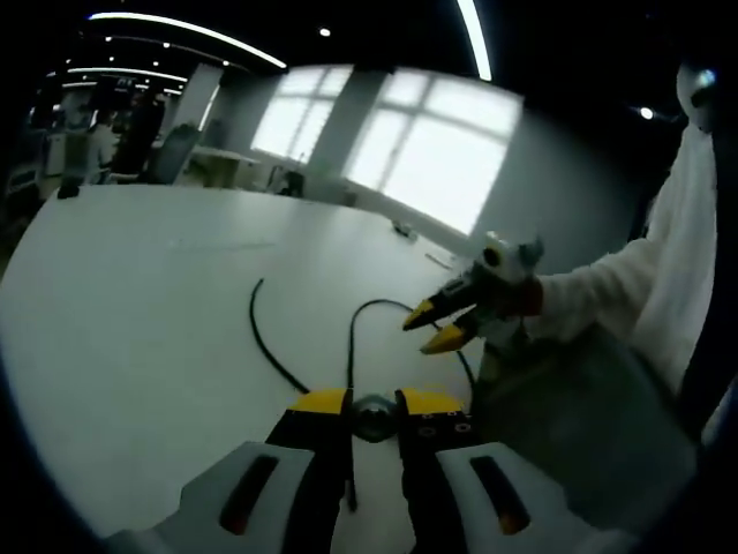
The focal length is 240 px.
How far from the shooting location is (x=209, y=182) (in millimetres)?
2915

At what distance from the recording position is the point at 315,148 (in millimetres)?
2868

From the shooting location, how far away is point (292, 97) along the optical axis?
9.658ft

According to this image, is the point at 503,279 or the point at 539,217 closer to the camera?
the point at 503,279

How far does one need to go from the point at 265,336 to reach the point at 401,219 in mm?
2401

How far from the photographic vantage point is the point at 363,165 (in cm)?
264.5

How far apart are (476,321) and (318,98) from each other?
12.211 ft

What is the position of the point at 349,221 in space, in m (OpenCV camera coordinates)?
(-0.121, -0.320, 1.321)

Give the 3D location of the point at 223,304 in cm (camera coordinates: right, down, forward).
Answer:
(-22.6, 3.8, 32.2)

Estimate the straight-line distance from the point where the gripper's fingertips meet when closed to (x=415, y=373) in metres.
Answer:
0.279

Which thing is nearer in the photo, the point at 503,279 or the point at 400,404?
the point at 400,404

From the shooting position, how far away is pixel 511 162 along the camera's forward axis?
187.6 cm

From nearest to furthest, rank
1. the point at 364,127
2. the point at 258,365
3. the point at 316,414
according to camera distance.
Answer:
1. the point at 316,414
2. the point at 258,365
3. the point at 364,127

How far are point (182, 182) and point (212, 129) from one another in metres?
1.594

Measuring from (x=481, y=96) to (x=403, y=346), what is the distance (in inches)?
107.75

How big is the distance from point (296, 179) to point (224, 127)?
3119 millimetres

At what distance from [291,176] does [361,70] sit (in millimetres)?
1753

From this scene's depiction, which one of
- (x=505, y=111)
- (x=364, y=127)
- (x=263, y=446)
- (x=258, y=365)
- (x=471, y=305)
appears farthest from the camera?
(x=364, y=127)

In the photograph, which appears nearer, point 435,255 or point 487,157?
point 435,255

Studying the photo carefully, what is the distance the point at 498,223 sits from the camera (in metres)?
2.053

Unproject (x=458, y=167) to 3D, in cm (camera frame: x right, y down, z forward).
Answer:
(86.9, -111.7, 217.1)

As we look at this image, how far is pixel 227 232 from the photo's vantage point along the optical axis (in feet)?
1.799

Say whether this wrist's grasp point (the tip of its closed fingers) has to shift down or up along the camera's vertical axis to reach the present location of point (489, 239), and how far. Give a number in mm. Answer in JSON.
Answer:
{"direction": "up", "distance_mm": 106}

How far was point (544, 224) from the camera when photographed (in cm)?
182.4

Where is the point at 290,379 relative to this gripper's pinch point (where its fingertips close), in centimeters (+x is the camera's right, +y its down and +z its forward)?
(-10.0, 5.9, 14.4)

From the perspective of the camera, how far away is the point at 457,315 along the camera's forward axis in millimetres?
680

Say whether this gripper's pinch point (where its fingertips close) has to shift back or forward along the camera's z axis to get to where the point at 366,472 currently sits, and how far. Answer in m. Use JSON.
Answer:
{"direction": "forward", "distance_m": 0.070}
